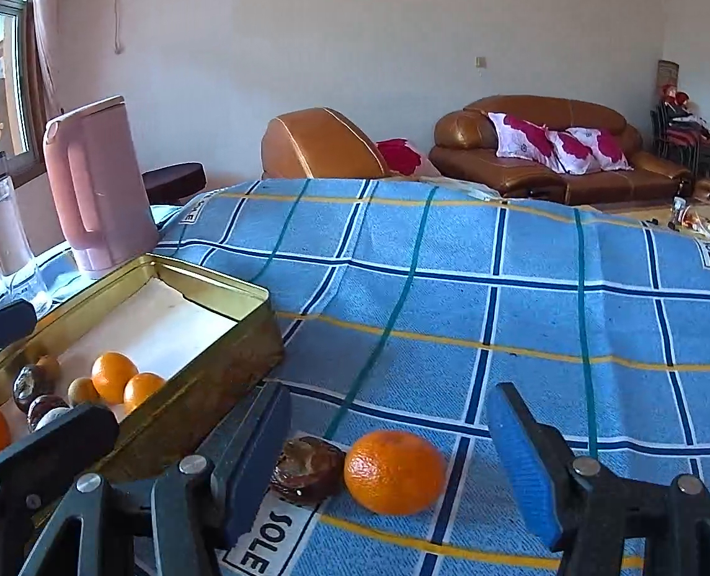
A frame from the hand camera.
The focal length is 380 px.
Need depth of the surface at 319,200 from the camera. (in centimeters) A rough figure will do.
43 centimeters
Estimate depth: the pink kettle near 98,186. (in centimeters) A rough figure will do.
39 centimeters
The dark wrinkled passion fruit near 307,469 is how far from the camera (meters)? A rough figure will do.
0.17 meters
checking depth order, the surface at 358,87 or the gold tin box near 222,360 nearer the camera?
The gold tin box near 222,360
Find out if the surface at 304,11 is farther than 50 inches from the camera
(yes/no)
Yes
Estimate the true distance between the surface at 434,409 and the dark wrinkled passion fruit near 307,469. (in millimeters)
92 millimeters
